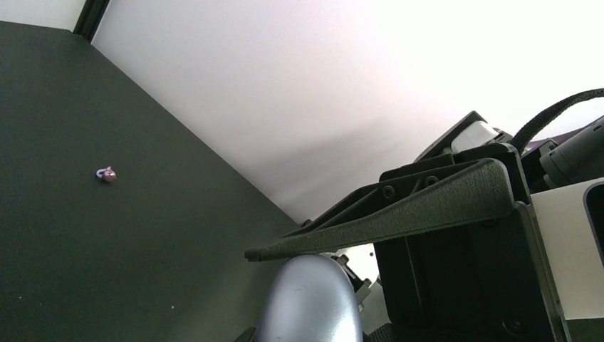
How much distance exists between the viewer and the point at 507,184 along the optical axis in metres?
0.099

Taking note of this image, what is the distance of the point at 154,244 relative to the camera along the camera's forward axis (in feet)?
1.473

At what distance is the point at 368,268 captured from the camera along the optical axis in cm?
44.1

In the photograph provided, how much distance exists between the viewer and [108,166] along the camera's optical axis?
495 mm

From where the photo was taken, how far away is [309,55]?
660 mm

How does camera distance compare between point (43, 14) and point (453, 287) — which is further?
point (43, 14)

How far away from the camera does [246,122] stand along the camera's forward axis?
73.0cm

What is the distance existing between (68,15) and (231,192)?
54.6 centimetres

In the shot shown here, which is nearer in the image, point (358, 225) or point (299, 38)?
point (358, 225)

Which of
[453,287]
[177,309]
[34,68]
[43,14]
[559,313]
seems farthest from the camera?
[43,14]

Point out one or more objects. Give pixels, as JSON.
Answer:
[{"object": "case", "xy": [308, 299]}]

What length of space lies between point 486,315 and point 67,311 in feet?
1.276

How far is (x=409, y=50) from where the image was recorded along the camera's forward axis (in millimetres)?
618

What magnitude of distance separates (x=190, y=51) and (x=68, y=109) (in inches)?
11.24

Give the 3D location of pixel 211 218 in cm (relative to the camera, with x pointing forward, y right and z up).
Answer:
(57.0, -17.1, -8.3)

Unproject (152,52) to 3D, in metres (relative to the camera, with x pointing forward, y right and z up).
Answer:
(0.722, -0.357, 0.284)

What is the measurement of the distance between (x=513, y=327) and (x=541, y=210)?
0.041m

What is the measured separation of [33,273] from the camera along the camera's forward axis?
0.324 metres
